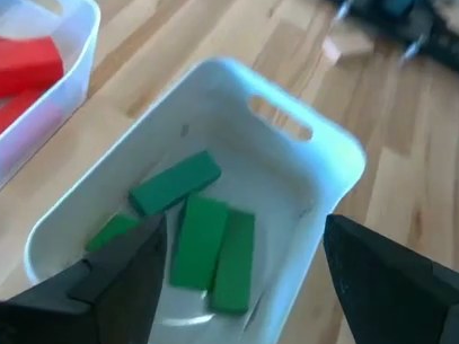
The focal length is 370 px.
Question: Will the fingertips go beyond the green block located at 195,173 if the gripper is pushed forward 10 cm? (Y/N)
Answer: N

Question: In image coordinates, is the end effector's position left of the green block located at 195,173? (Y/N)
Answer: N

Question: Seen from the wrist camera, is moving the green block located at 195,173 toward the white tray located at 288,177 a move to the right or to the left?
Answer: right

